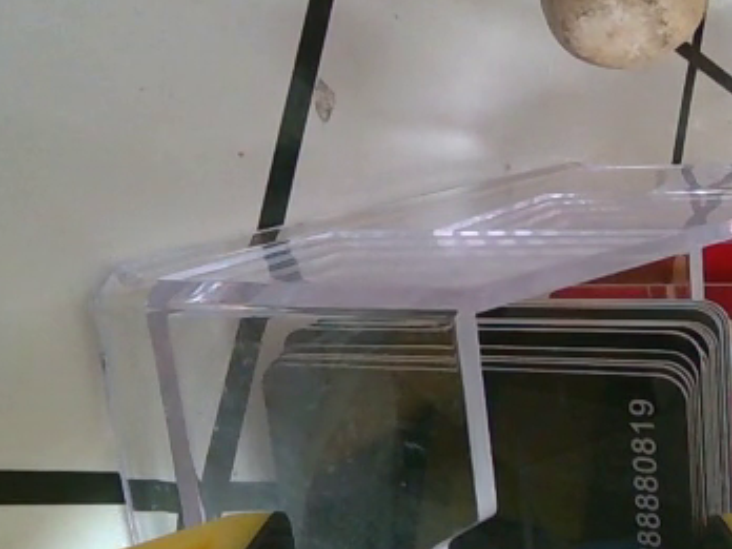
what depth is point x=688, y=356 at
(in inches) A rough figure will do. Approx. 3 in.
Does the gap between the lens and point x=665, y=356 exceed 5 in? Nope.
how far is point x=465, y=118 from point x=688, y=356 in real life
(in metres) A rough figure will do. Approx. 0.07 m.
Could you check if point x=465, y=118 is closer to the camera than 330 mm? Yep.
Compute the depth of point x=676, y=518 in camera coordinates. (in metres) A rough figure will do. Approx. 0.09 m.
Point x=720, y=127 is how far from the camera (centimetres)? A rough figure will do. Approx. 19 cm.
